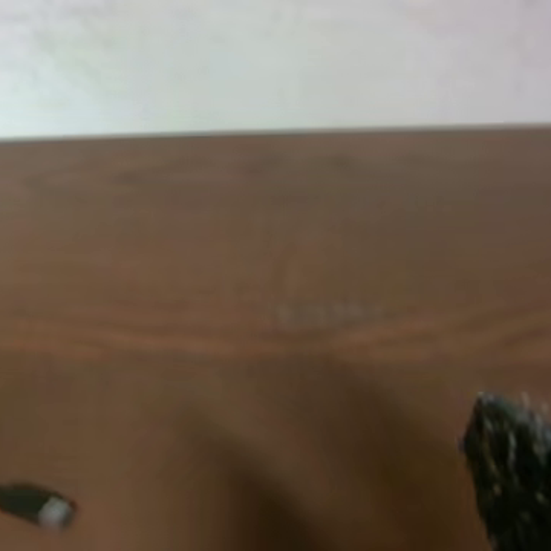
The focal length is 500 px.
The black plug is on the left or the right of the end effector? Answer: Left, that's it.
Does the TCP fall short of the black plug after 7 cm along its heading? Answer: yes
